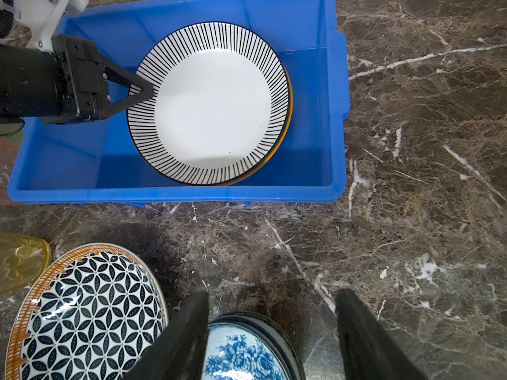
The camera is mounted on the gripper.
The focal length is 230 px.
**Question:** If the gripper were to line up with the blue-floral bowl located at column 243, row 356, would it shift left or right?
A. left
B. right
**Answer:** A. left

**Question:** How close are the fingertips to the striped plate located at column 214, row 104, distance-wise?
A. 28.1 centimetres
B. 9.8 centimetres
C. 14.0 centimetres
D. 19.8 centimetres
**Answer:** A. 28.1 centimetres

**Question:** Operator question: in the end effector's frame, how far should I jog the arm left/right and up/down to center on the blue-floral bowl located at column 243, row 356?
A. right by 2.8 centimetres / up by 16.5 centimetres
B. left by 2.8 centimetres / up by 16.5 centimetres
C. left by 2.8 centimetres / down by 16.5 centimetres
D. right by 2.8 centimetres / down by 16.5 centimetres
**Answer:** C. left by 2.8 centimetres / down by 16.5 centimetres

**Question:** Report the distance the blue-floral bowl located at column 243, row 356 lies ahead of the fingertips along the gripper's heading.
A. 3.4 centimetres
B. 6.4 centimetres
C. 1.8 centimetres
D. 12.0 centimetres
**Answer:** B. 6.4 centimetres

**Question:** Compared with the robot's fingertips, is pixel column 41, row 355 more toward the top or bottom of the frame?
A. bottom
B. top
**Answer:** A. bottom

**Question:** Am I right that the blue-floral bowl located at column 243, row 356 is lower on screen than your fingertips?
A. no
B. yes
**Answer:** B. yes

